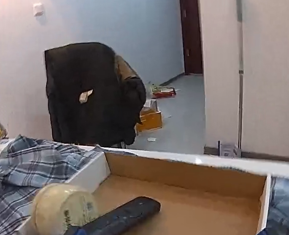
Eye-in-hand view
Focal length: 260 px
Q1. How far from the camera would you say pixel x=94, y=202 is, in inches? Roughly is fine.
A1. It's roughly 11 inches from the lens.

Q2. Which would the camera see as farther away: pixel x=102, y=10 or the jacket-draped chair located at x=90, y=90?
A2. I'd go with pixel x=102, y=10.

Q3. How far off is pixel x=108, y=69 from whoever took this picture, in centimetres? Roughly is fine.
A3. About 154 centimetres.

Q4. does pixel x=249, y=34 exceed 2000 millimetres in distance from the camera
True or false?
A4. false

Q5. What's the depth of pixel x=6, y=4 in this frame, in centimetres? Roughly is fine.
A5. 166 centimetres, roughly.

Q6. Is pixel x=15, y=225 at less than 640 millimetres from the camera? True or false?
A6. true

